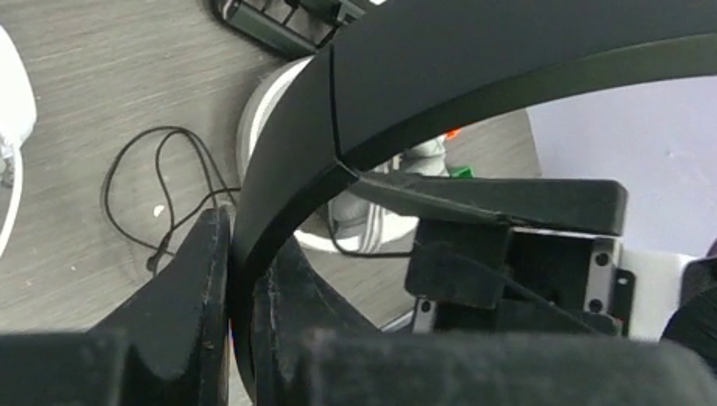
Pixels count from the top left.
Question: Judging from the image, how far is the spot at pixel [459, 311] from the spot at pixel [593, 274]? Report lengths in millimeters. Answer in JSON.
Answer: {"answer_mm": 63}

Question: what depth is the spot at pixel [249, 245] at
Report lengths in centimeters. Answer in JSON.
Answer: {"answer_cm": 10.0}

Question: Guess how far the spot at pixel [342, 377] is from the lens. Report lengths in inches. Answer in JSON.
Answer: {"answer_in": 1.3}

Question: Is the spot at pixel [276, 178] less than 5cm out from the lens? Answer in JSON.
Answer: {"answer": false}

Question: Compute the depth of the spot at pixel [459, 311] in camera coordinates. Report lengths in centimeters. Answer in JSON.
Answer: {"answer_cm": 33.5}

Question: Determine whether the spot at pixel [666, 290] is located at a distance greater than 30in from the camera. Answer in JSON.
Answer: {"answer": false}

